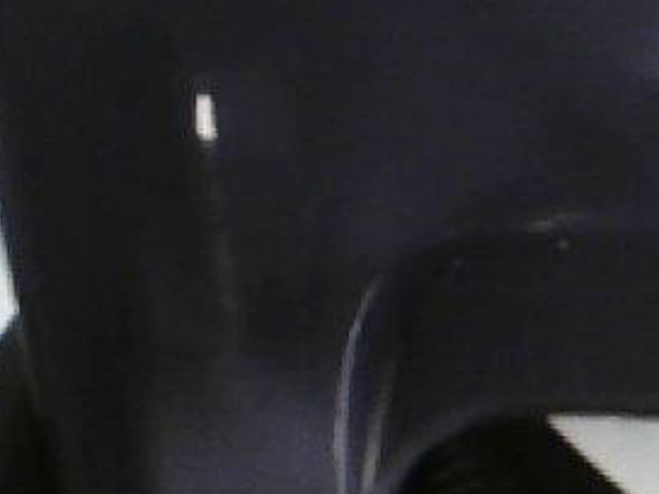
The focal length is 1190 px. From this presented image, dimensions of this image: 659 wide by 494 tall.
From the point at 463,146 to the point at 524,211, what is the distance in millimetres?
10

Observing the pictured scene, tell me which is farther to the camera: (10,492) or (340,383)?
(340,383)

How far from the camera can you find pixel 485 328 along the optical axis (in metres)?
0.135

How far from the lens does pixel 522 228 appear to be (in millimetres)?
134

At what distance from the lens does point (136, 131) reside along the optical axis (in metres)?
0.127

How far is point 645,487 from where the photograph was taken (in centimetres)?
14.5

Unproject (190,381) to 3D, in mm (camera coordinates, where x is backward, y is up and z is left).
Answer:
(-141, -15, 16)

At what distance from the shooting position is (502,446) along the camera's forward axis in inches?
3.75

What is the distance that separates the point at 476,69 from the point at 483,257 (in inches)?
0.87

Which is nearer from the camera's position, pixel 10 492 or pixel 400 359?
pixel 10 492

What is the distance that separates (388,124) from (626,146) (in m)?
0.025

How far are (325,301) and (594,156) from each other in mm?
34

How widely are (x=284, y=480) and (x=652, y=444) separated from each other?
0.043 meters

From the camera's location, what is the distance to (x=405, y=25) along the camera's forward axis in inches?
4.80

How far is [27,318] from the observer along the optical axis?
11.6 cm

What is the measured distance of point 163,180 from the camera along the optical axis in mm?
130

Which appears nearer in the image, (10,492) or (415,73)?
(10,492)

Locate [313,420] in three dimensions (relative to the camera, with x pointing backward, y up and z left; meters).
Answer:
(-0.143, -0.020, 0.002)

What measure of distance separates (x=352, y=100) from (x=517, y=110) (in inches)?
0.68

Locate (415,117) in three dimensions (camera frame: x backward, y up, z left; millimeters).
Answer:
(-127, 14, -9)

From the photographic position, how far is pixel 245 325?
13.9 cm
